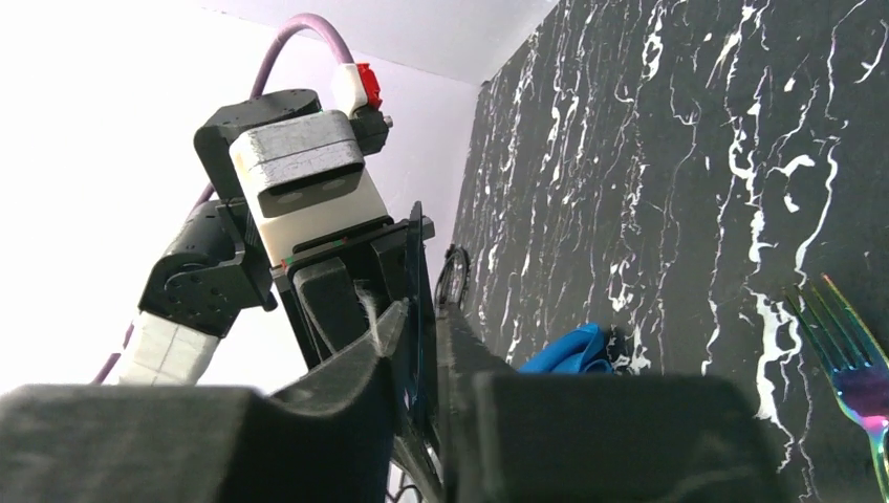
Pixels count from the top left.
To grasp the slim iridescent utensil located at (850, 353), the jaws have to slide right.
